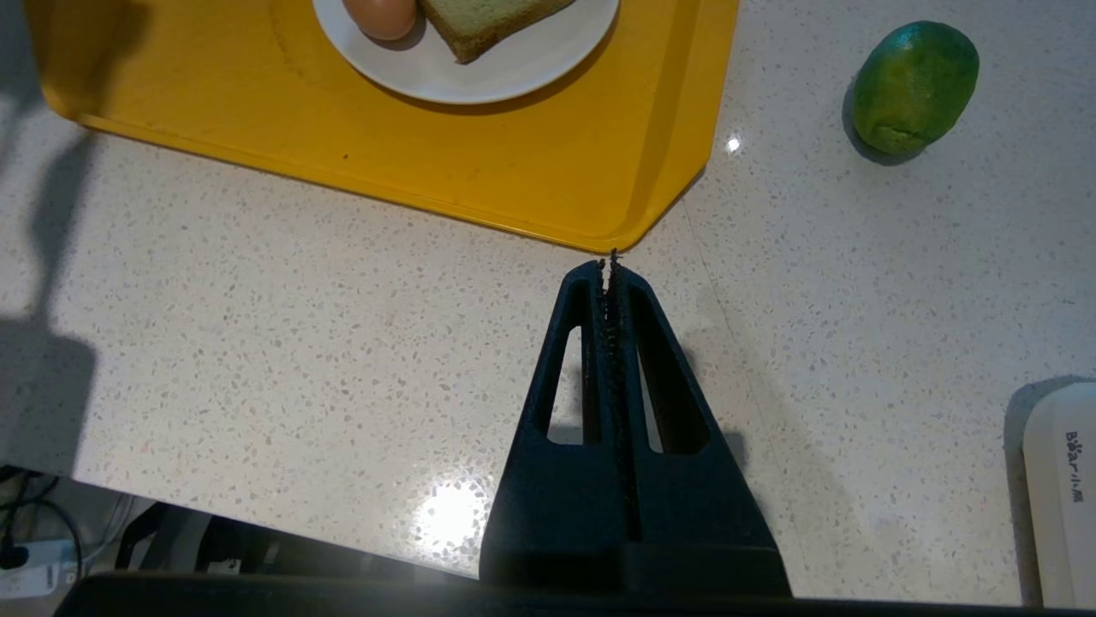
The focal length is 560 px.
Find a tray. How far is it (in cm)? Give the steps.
Position in the image: (215, 78)
Opposite edges: (86, 125), (714, 125)
Span in pixels = 714 - 86 = 628 px
True span ~ 36.8 cm
Depth = focal length * true span / span in pixels = 560 * 36.8 / 628 = 32.8 cm
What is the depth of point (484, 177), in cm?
33.6
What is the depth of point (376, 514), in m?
0.294
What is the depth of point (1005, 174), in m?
0.351
